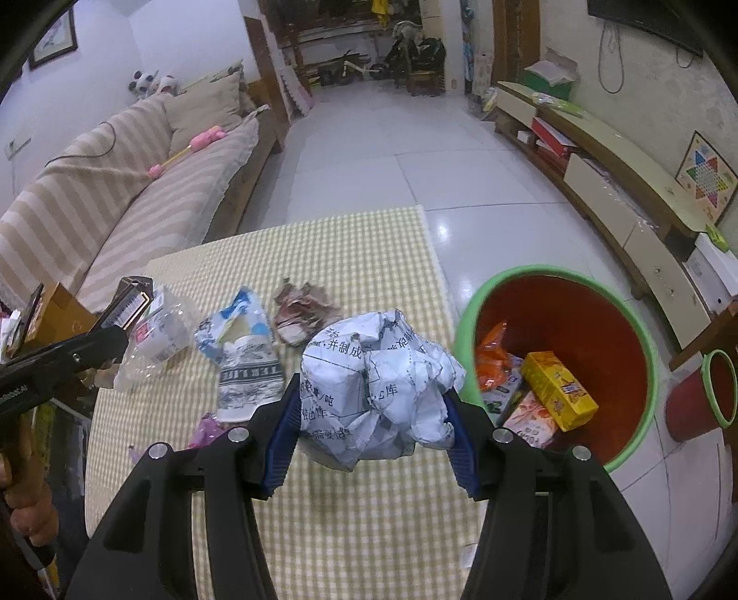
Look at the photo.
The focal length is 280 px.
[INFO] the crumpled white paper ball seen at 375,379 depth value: 3.8 in
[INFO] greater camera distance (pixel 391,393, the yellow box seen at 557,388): The yellow box seen at 557,388
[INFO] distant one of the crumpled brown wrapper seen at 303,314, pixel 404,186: Pixel 404,186
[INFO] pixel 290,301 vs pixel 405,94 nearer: Pixel 290,301
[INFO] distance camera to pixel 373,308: 12.4 in
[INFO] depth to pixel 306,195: 51.4 in
